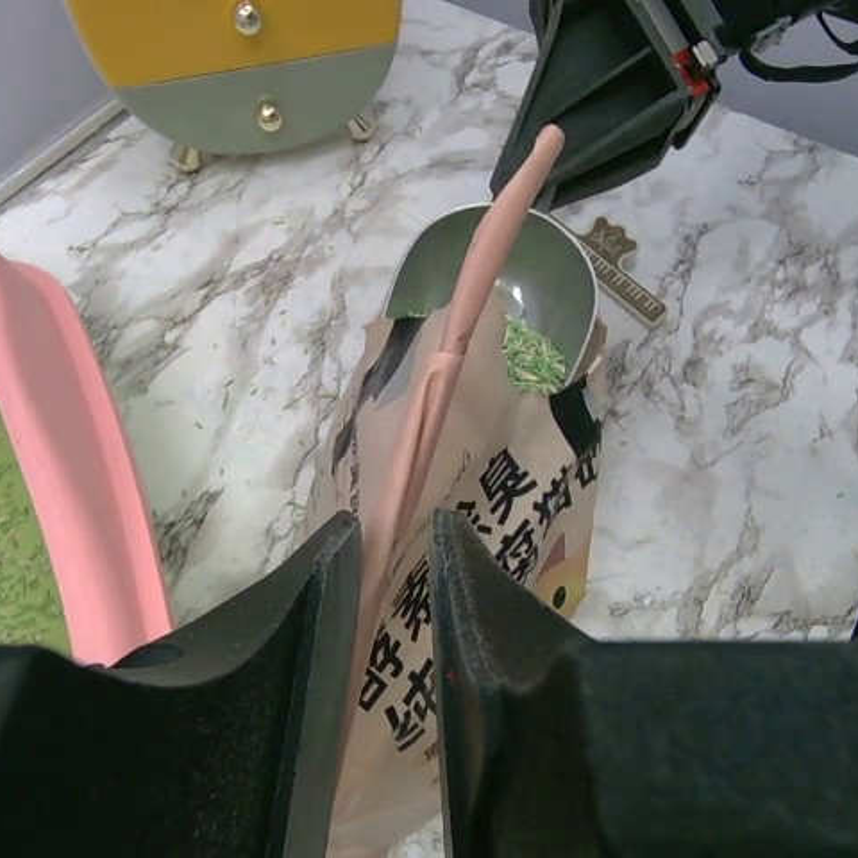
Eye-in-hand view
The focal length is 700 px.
[request] In the photo, does the little clean litter at x=533, y=354 appear to the left of the hand? Return a boolean.
[reply] false
[request] What's the approach distance from the fingertips to the little clean litter at x=533, y=354 (centimeters)?
[reply] approx. 11.7 centimetres
